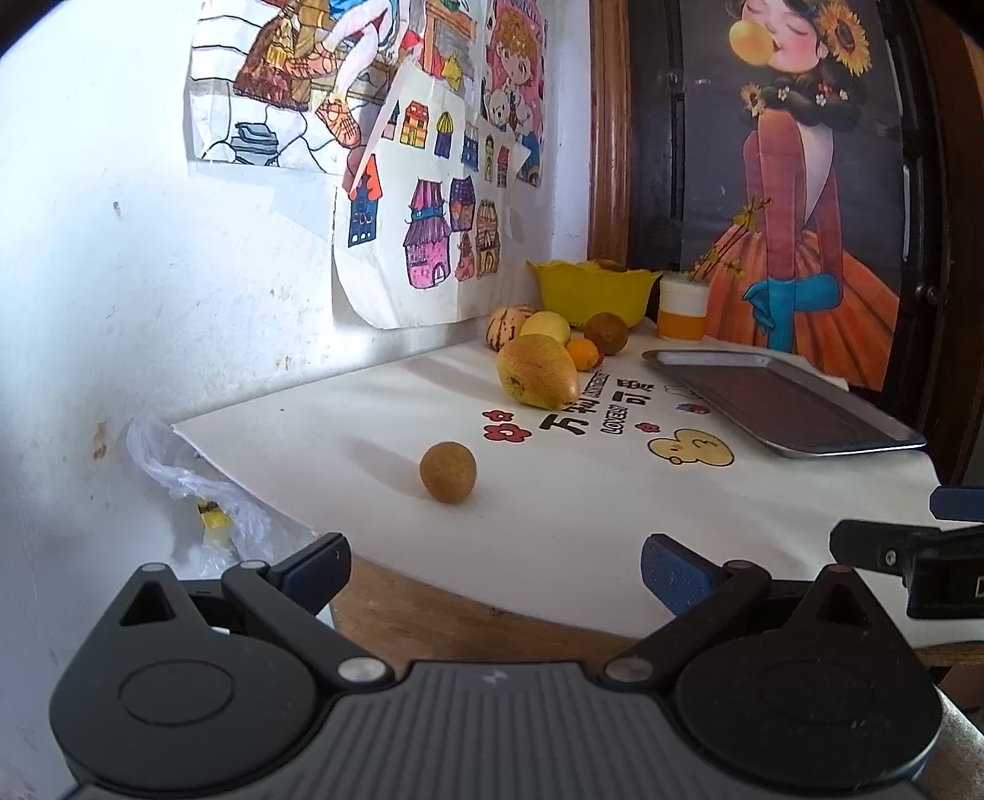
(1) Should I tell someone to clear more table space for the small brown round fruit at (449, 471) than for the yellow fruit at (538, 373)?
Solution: no
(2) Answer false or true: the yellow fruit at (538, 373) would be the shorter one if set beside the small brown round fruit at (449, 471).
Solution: false
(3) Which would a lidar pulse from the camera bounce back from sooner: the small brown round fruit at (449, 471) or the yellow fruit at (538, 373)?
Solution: the small brown round fruit
